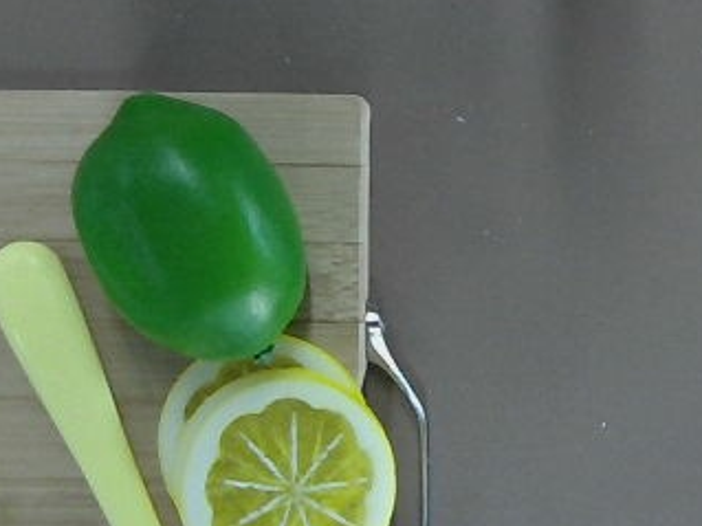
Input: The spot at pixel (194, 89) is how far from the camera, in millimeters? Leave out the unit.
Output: 312
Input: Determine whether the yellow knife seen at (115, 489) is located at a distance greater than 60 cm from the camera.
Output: Nope.
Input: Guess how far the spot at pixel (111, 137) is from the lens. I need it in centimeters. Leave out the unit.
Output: 26.2
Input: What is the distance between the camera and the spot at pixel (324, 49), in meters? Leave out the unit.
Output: 0.307
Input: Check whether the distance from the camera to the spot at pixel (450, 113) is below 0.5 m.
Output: Yep.
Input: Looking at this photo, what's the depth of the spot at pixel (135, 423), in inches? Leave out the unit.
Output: 11.9
